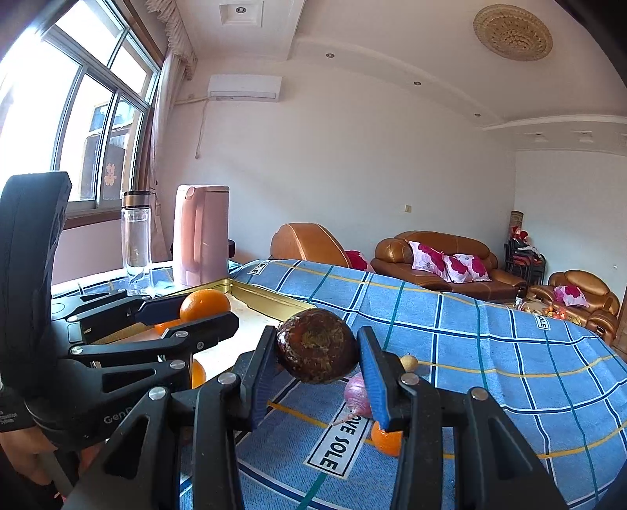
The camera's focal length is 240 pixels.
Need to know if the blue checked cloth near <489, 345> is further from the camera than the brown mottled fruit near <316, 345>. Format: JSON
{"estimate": true}

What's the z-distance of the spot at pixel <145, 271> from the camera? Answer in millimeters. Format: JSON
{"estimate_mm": 384}

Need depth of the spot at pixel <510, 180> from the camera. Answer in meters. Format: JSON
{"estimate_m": 3.016}

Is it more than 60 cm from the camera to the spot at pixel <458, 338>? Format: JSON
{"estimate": false}

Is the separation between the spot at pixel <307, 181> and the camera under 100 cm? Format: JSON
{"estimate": false}

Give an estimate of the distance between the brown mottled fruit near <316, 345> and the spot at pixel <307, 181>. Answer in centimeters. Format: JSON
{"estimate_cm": 255.8}

